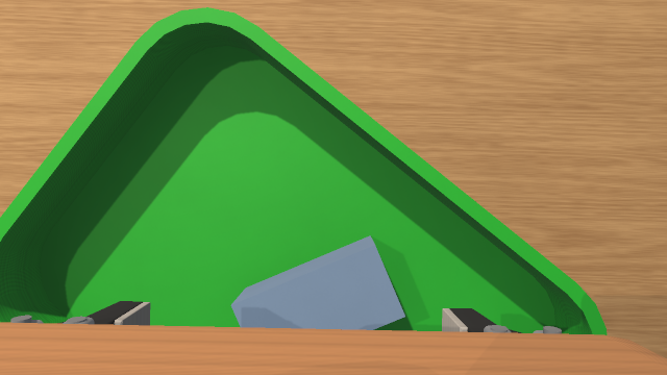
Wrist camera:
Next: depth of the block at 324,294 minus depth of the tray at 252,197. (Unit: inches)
about -1.1 inches
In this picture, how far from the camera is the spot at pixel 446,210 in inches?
about 8.3 inches
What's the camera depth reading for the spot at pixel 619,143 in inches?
about 8.4 inches
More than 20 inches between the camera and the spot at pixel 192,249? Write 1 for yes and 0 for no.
0
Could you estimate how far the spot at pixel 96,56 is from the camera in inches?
about 8.5 inches
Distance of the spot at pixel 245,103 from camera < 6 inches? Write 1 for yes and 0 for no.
0
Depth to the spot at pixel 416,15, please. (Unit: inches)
about 8.4 inches
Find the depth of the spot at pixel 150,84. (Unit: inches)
about 7.9 inches
